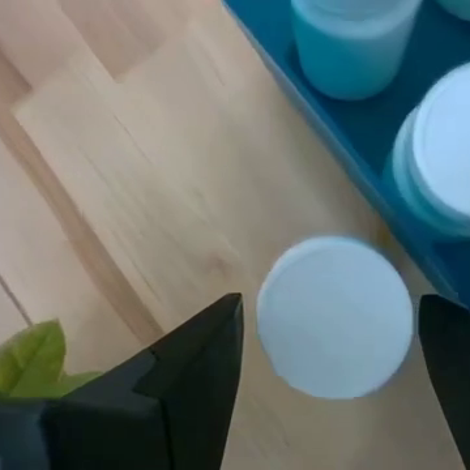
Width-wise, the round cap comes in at 3 centimetres.
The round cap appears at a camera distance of 10 centimetres.
